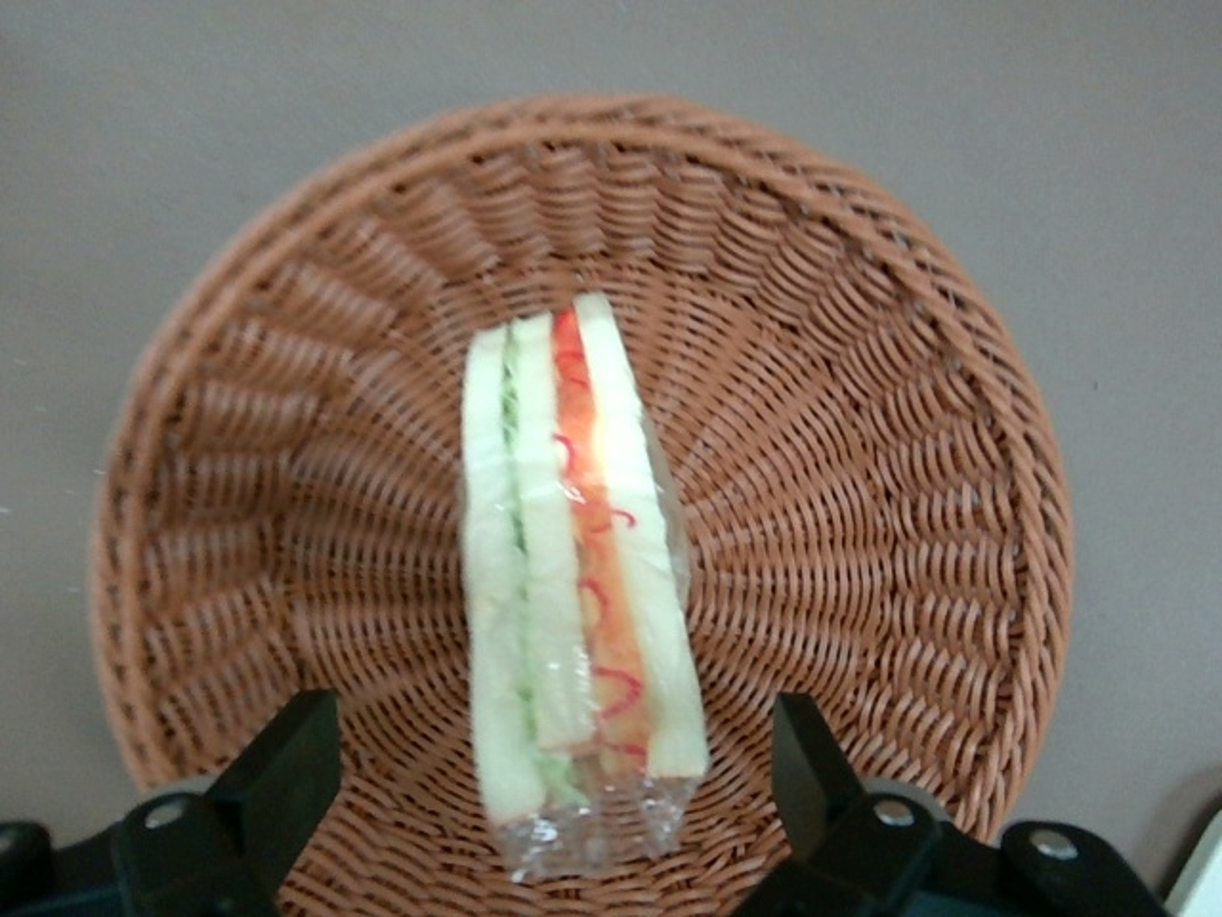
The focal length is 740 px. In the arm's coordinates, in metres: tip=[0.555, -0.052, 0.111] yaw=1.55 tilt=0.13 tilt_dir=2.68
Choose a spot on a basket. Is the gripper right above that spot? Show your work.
Basket: at (879, 478)
Spot straight below the gripper: (561, 705)
Gap right in the image ~ 0.113 m
Gap up in the image ~ 0.042 m
Image right, in the arm's axes = (cos(yaw), sin(yaw)) = (cos(1.55), sin(1.55)) = (0.021, 1.000)
Image up, in the arm's axes = (-sin(yaw), cos(yaw)) = (-1.000, 0.021)
Move = gap right * image right + gap up * image up = 0.113 * (0.021, 1.000) + 0.042 * (-1.000, 0.021) = (-0.040, 0.114) m
Goal = tip + move = (0.555, -0.052) + (-0.040, 0.114) = (0.515, 0.062) m
Distance to move = sqrt((-0.040)**2 + 0.114**2) = 0.121 m
Lined up (within 0.02 m)? 0.121 >= 0.02, so no
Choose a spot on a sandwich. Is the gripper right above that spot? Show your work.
Sandwich: at (568, 585)
Spot straight below the gripper: (561, 705)
Gap right in the image ~ 0.002 m
Gap up in the image ~ 0.026 m
Image right, in the arm's axes = (cos(yaw), sin(yaw)) = (cos(1.55), sin(1.55)) = (0.021, 1.000)
Image up, in the arm's axes = (-sin(yaw), cos(yaw)) = (-1.000, 0.021)
Move = gap right * image right + gap up * image up = 0.002 * (0.021, 1.000) + 0.026 * (-1.000, 0.021) = (-0.026, 0.003) m
Goal = tip + move = (0.555, -0.052) + (-0.026, 0.003) = (0.529, -0.049) m
Distance to move = sqrt((-0.026)**2 + 0.003**2) = 0.026 m
Lined up (within 0.02 m)? 0.026 >= 0.02, so no
